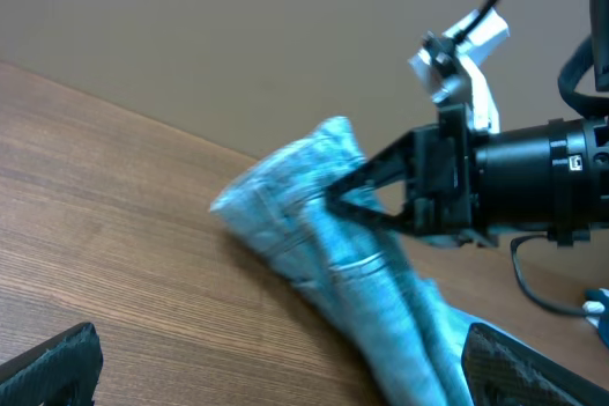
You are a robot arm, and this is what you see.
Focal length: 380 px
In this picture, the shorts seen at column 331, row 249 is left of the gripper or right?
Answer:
Right.
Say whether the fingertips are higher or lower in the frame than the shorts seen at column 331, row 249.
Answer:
Lower.
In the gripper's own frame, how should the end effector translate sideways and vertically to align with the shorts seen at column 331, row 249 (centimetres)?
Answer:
Right 3.4 centimetres / down 7.2 centimetres.
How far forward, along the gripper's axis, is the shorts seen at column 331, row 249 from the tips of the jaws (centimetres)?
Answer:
Roughly 16.0 centimetres.
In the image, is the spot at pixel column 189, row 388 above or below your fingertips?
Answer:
Below.
